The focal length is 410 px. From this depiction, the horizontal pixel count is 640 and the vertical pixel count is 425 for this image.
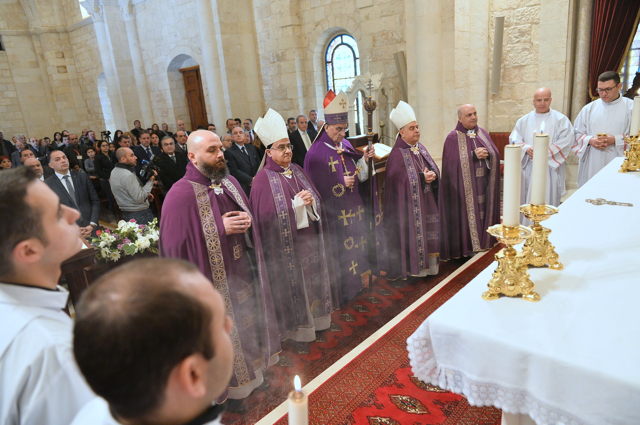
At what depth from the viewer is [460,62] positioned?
6898 mm

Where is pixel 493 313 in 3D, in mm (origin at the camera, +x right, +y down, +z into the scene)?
(683, 396, 1611)

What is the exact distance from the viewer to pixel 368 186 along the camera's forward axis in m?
4.48

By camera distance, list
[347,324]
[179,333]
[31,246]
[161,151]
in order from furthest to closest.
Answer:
[161,151] → [347,324] → [31,246] → [179,333]

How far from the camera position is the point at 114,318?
25.6 inches

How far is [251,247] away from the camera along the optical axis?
305 cm

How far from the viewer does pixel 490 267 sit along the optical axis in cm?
205

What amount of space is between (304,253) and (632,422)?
249cm

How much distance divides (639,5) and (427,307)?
230 inches

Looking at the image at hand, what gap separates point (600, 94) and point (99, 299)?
6.01 m

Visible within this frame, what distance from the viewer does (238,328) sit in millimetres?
2867

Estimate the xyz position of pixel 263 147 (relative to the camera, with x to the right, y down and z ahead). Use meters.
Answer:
(-1.09, -1.25, 7.85)

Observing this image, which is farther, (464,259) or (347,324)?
(464,259)

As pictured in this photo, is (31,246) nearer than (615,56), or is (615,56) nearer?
(31,246)

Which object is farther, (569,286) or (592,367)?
(569,286)

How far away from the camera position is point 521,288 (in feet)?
5.54

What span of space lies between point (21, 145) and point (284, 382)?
11.7m

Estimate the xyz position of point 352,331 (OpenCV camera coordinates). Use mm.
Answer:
(288, 1048, 3605)

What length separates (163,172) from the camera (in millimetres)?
6074

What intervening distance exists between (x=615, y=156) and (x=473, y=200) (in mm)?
1877

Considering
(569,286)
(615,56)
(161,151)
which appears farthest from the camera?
(161,151)

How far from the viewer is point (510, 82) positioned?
7.20 meters

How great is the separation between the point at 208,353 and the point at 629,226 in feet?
8.06
